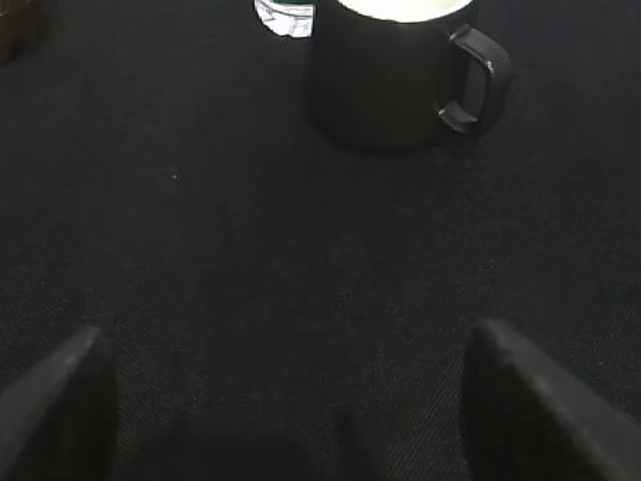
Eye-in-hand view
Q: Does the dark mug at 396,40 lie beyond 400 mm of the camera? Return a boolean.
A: false
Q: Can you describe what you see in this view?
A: A black mug with a pale interior stands near the top of the view on a dark, cloth-like surface, with its handle to the right. Part of an object with a white, printed-looking area shows just behind it, and a brownish object is cut off at the top left corner. Blurry dark shapes, probably your gripper's fingers, show at the lower left and right.
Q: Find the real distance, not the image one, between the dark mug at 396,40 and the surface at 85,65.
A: roughly 187 mm
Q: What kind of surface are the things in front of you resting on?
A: A black, fabric-like surface
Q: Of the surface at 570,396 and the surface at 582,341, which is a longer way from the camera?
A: the surface at 582,341
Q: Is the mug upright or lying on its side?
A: Upright
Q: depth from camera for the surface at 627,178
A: roughly 345 mm
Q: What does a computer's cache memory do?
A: It keeps frequently used data close to the processor so it can be reached faster.
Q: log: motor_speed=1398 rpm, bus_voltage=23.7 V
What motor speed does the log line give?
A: 1398 rpm
